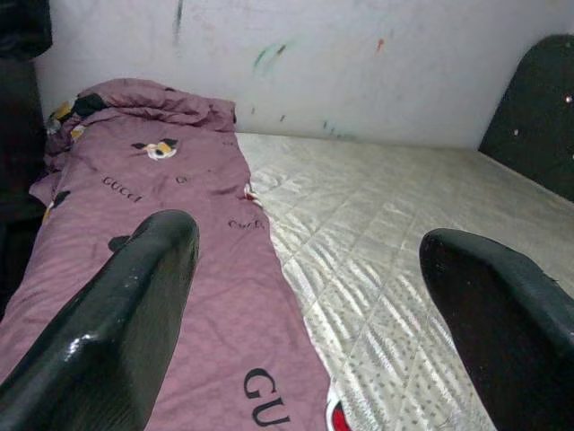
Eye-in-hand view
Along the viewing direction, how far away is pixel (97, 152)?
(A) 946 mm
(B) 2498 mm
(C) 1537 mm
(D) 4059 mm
(A) 946 mm
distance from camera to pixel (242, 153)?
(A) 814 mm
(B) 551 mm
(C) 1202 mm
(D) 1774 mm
(C) 1202 mm
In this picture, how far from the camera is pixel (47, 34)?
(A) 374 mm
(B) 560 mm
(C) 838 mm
(C) 838 mm
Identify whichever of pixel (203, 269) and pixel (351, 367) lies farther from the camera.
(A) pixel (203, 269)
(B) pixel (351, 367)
(A) pixel (203, 269)
